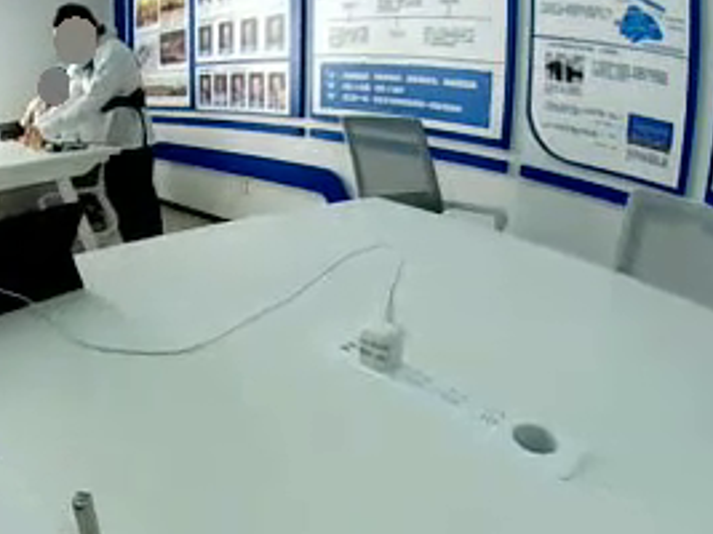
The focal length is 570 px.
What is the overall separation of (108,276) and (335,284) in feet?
1.01

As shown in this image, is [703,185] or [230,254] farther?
[703,185]

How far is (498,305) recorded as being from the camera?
709 mm

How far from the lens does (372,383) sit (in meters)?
0.50

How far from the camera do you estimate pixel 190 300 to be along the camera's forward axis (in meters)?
0.65

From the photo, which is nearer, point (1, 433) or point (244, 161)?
point (1, 433)

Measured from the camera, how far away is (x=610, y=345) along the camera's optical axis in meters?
0.63

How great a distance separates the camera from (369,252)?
0.87 meters

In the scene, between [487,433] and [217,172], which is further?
[217,172]

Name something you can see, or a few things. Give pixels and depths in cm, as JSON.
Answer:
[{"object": "laptop", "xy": [1, 276], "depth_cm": 57.3}]

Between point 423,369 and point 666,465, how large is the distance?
9.78 inches

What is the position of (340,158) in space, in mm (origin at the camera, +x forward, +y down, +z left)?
(2973, -578, 74)

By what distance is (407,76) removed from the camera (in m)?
2.54

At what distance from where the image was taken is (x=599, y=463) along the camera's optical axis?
0.41 metres

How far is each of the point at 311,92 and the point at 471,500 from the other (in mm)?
2881

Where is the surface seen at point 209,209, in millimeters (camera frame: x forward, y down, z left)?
(3914, -423, 1035)

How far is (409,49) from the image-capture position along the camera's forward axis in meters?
2.49

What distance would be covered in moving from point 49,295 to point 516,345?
0.56 m
